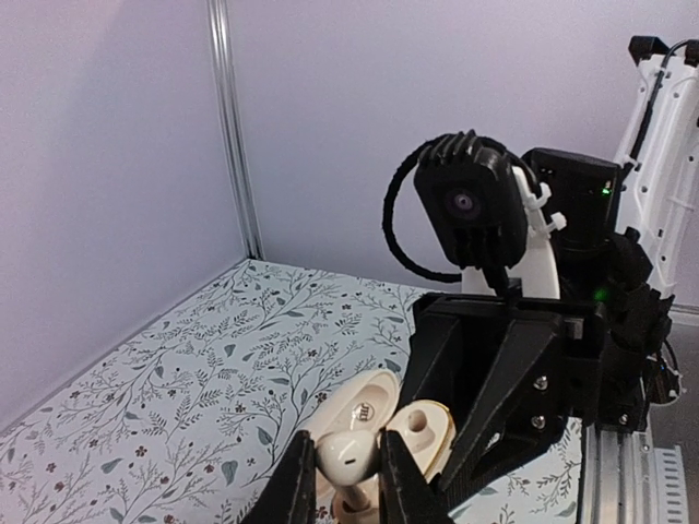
- Quick sanity check: the surface at (164,359) more than 26 cm out from the camera? Write 1 for yes and 0 for no.
- 1
- What distance separates the surface at (150,80) from the camera in centimeters? Use a full sentence.
- The camera is separated from the surface at (150,80) by 58.2 cm.
- Out of the surface at (241,156) and the surface at (446,445), which one is the farther away? Use a full sentence.
- Comparing the surface at (241,156) with the surface at (446,445), the object at greater depth is the surface at (241,156).
- What's the distance from my viewpoint to the surface at (484,489) in centimeters? Use a full sentence.
- From the lens, the surface at (484,489) is about 30.4 cm away.
- Work out how far the surface at (611,60) is from the camera's viewpoint. Answer in centimeters. Use a full sentence.
- The distance from the camera to the surface at (611,60) is 40.8 cm.
- More than 100 cm between the camera and the surface at (530,111)? Write 1 for yes and 0 for no.
- 0
